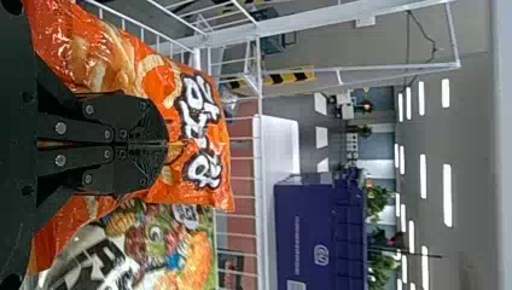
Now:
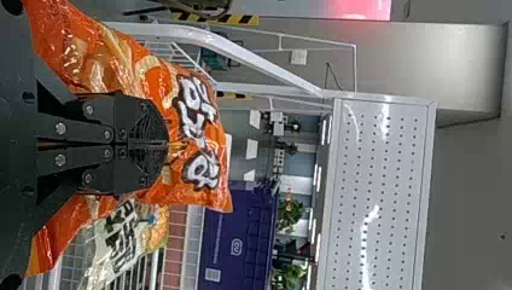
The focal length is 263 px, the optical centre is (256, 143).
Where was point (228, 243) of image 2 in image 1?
[311, 250]
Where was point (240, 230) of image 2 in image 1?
[324, 234]
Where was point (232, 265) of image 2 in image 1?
[319, 276]
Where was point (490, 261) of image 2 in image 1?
out of view
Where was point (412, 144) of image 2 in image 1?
out of view
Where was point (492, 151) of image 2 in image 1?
out of view
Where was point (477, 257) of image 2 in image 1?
out of view
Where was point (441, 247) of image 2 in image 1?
out of view
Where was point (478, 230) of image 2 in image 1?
out of view
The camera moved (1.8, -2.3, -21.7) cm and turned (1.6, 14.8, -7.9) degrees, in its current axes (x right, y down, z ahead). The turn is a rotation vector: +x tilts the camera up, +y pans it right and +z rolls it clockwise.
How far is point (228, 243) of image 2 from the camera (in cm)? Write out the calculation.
Same point in image 1: (311, 250)
Lens distortion: small
Without the rotation = (311, 250) rotated by (-1.6, -14.8, 7.9) degrees = (227, 259)
Disparity in y = 259 - 243 = 16 px
Pixels from centre = 259 - 143 = 116 px
Depth = (focal length × move down - pixels from centre × move ahead) / disparity = (263 × (-2.3) - 116 × (-21.7)) / 16 = (-604.9 - (-2517.2)) / 16 = 1912.3 / 16 = 119.5 cm
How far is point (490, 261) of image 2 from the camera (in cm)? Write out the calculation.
Same point in image 1: out of view, so can't triangulate
Depth ≈ 188.8 cm
